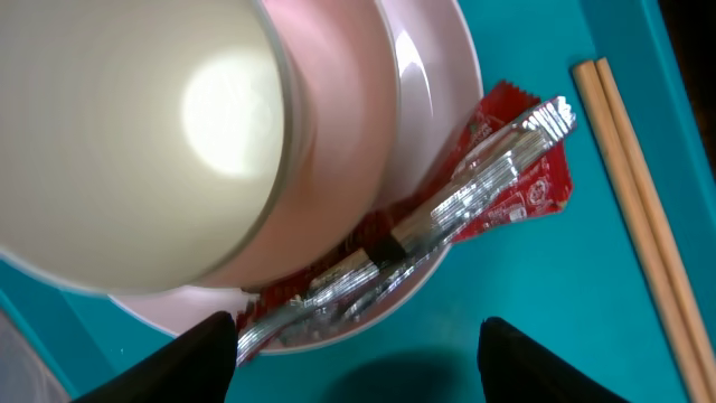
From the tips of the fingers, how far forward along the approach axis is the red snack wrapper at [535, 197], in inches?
1.6 inches.

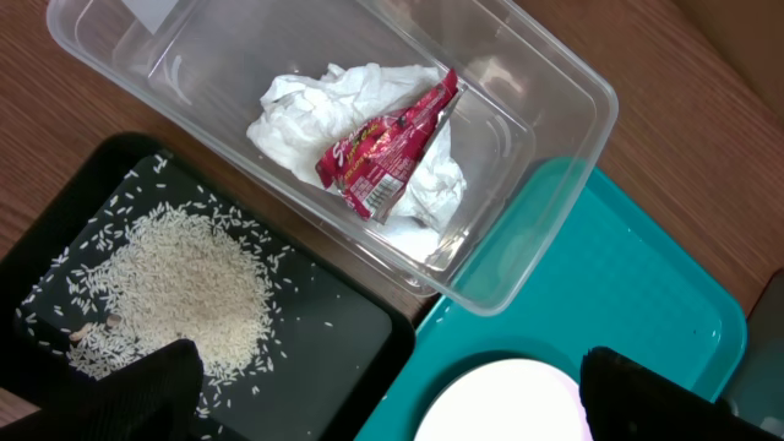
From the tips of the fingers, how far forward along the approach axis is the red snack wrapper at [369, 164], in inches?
8.5 inches.

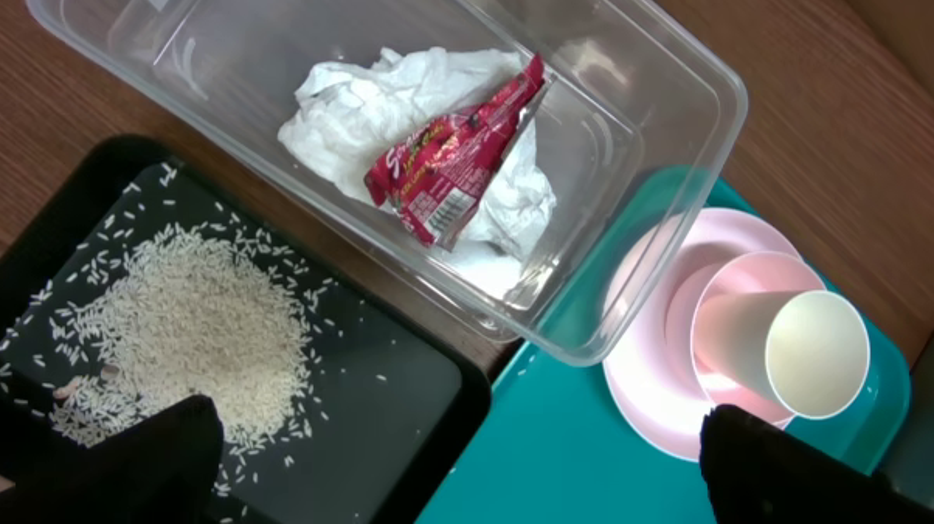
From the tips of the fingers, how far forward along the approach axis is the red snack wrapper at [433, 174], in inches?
8.5 inches.

